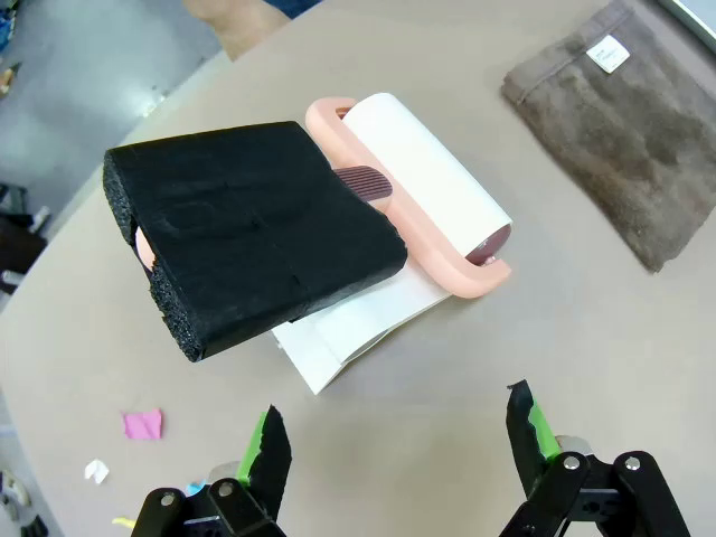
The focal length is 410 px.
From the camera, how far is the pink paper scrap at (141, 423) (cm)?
26 cm
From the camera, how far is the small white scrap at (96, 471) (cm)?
27 cm
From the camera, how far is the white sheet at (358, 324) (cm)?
20 cm
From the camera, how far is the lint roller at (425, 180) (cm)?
19 cm
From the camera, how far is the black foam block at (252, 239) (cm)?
12 cm
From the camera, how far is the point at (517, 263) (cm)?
23 cm
